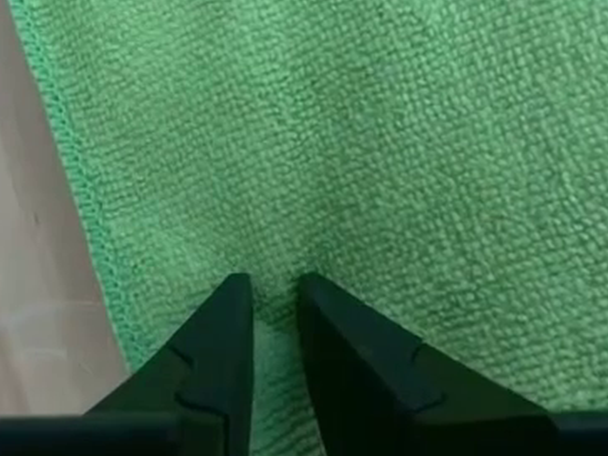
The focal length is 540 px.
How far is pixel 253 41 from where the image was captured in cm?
10.9

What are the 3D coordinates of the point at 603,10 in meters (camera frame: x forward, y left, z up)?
(0.104, -0.054, 0.040)

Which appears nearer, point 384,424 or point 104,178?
point 384,424

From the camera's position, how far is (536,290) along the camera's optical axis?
0.105m

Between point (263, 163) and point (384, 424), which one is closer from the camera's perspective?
point (384, 424)

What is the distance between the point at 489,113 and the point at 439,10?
2.2 centimetres

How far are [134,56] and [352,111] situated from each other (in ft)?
0.156

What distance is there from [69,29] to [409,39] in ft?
0.239

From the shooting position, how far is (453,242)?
10.6 centimetres

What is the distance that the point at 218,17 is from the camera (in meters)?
0.110

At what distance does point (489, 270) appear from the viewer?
105 millimetres

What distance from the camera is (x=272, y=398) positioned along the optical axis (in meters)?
0.108

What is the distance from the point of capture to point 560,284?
0.343 feet

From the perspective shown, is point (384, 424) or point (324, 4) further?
point (324, 4)

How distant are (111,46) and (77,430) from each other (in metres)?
0.098

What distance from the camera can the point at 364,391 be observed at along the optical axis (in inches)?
2.95

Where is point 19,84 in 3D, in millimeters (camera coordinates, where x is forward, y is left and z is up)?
(119, 67, 34)

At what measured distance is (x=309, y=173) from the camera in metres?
0.107

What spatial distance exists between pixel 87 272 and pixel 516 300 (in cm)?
8.8

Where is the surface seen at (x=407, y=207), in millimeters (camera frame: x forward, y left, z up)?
(106, -19, 4)

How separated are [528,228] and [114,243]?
8.1 cm
